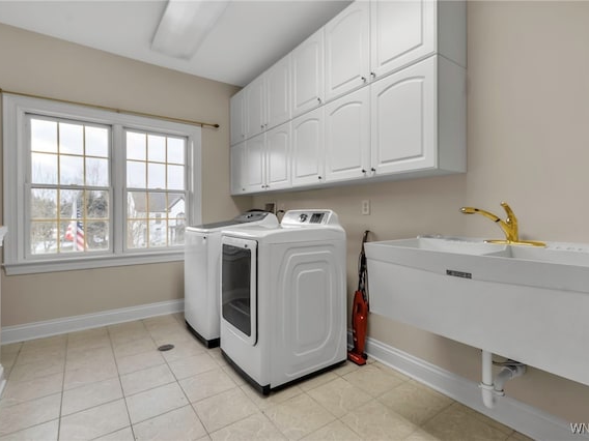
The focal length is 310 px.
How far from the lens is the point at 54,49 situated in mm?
2870

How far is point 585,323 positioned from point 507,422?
1.05 meters

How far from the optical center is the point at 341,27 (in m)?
2.14

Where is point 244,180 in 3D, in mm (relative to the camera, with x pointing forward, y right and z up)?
(3523, -572, 456)

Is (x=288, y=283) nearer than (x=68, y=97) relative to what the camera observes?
Yes

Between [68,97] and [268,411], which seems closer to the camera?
[268,411]

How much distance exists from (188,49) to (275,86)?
2.90 feet

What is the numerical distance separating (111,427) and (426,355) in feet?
6.17

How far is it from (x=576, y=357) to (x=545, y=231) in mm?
787

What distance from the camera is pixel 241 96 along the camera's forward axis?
353 centimetres

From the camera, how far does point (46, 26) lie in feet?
8.88

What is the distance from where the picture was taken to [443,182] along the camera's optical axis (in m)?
1.93

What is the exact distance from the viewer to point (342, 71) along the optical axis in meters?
2.14

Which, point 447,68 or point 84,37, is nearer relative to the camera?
point 447,68

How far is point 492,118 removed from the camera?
5.58ft

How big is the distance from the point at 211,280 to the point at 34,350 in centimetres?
156

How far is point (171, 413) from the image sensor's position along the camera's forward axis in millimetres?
1730

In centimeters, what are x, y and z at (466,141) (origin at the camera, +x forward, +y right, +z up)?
(180, 102, 47)

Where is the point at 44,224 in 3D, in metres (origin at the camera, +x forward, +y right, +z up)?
(2.93, -2.35, -0.03)

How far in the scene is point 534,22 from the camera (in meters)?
1.53

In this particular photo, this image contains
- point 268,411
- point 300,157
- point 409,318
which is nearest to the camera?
point 409,318

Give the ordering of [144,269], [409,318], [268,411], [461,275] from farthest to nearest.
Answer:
[144,269], [268,411], [409,318], [461,275]

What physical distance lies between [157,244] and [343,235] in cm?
227
